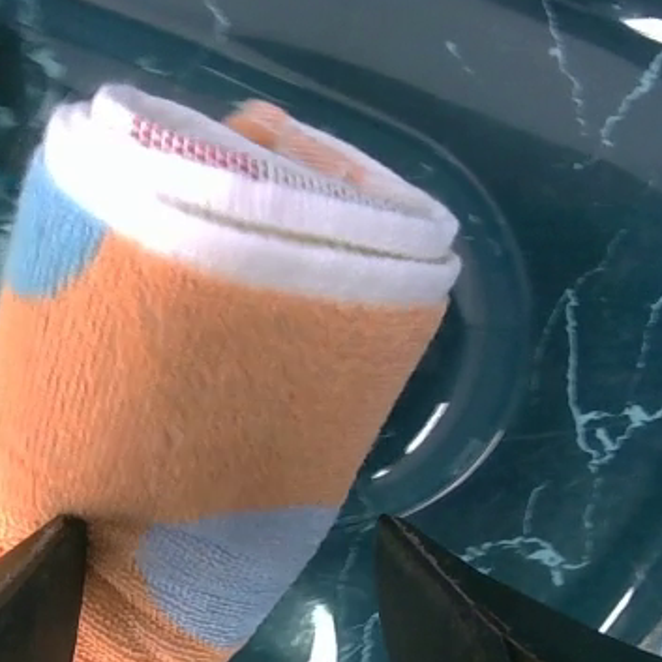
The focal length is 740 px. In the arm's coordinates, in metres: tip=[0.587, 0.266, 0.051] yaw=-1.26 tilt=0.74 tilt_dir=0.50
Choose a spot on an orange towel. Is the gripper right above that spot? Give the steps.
Orange towel: pixel (222, 306)
Spot straight below the gripper: (227, 533)
Offset right in the image ≈ 0.005 m
Offset up in the image ≈ 0.045 m
Image right, in the arm's axes = (cos(yaw), sin(yaw)) = (cos(-1.26), sin(-1.26)) = (0.306, -0.952)
Image up, in the arm's axes = (-sin(yaw), cos(yaw)) = (0.952, 0.306)
Move = offset right × image right + offset up × image up = 0.005 × (0.306, -0.952) + 0.045 × (0.952, 0.306) = (0.044, 0.009) m
New position = tip + move = (0.587, 0.266) + (0.044, 0.009) = (0.631, 0.275) m
Distance to move = √(0.044² + 0.009²) = 0.045 m
Lined up (within 0.02 m)? 0.045 ≥ 0.02, so no
